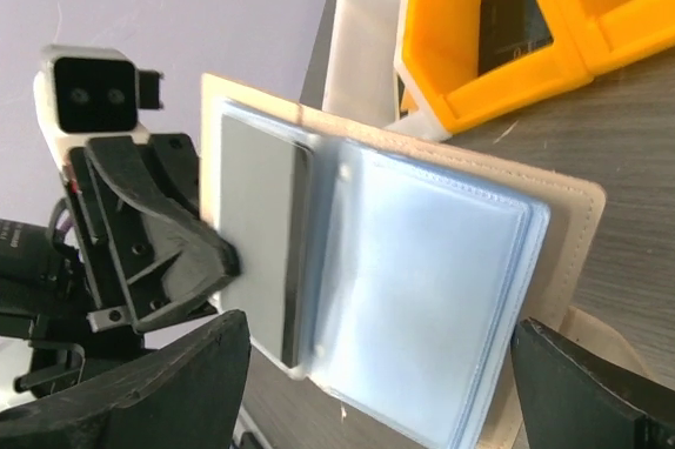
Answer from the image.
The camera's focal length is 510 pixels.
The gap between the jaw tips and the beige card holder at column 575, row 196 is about 6.6 cm.
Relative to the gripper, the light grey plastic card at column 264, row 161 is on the left.
